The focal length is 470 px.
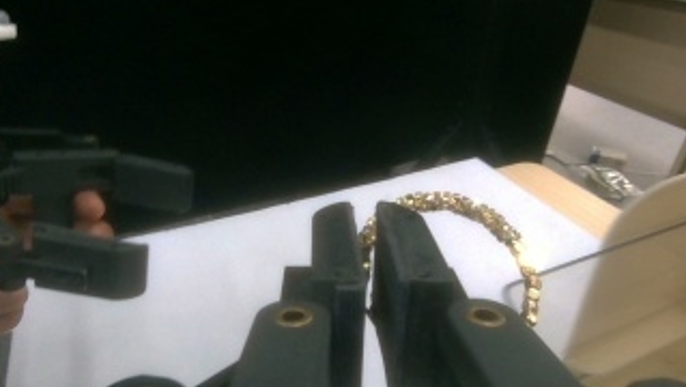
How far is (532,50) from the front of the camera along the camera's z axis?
129.4 centimetres

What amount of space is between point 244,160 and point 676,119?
1.385 metres

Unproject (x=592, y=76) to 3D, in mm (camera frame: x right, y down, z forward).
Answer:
(910, -428, 1760)

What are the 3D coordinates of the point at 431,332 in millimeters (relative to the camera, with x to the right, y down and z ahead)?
(14, 22, 73)

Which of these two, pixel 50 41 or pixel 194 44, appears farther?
pixel 194 44

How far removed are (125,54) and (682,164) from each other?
65.35 inches

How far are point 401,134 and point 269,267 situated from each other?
3.013 ft

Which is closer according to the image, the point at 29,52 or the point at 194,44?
the point at 29,52

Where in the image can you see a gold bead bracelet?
(467,213)

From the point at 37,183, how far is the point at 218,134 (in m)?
0.796

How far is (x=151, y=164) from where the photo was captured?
0.243 meters

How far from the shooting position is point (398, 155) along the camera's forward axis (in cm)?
130.2

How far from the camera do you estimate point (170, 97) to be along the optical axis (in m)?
0.913

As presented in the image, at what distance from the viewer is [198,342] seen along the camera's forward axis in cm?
33.2

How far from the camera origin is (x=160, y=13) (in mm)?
838

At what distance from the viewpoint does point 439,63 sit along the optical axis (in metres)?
1.227

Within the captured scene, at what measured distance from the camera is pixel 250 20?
3.044 feet

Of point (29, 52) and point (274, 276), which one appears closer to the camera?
point (274, 276)
